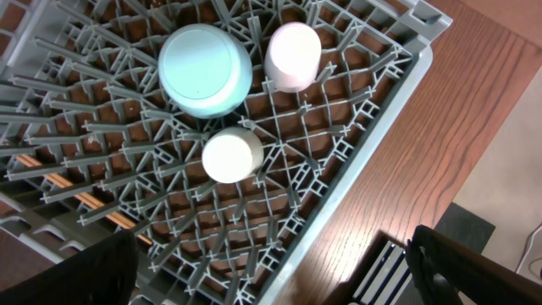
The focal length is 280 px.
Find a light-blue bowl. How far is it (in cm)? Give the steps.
Position in the image: (204, 59)
Edge pixels: (170, 35), (239, 104)
Apparent size = √((239 − 170)² + (104 − 35)²) = 98 px
Physical size ≈ 11.2 cm
Depth = focal length × physical size ÷ apparent size = 280 × 11.2 ÷ 98 = 32.0 cm
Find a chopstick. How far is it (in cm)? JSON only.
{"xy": [93, 202], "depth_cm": 41.3}
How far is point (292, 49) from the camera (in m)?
0.305
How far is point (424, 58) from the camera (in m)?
0.378
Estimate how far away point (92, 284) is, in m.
0.073
